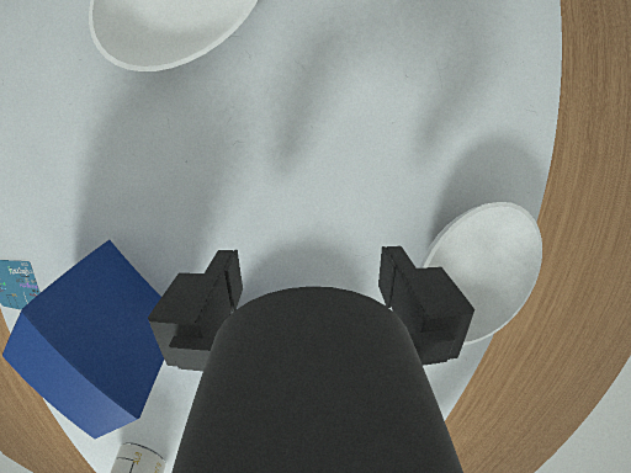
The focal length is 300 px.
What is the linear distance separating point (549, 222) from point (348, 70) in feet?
4.996

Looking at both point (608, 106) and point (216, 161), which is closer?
point (216, 161)

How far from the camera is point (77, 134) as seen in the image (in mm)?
146

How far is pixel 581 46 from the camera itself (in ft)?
2.784

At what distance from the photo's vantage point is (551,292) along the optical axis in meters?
1.320

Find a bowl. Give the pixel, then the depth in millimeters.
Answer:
(489, 262), 204 millimeters

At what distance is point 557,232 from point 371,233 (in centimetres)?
157.9

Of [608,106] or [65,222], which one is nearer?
[65,222]

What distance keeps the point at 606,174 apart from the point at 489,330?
1869mm

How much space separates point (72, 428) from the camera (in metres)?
0.249

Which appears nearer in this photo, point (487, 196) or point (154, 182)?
point (154, 182)

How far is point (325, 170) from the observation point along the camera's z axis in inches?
6.85

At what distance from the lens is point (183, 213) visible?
0.570 feet

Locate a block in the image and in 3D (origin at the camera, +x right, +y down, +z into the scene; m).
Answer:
[90,343], at (-0.115, 0.055, 0.114)

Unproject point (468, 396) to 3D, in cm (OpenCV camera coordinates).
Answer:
(98.5, 102.5, 153.2)

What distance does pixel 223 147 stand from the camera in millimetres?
163

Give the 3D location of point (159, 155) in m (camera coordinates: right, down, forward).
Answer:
(-0.096, -0.050, 0.160)

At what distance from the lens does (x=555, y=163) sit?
105.3cm

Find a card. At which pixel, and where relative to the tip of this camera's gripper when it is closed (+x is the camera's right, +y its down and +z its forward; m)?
[16,283], offset (-0.279, 0.029, 0.026)

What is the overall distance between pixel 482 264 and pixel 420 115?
0.122 metres
